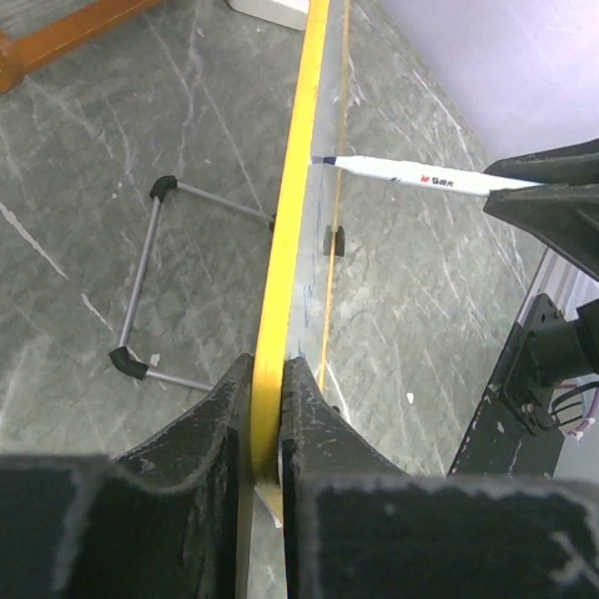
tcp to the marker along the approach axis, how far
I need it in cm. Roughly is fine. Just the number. 11
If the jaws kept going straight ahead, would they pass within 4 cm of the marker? no
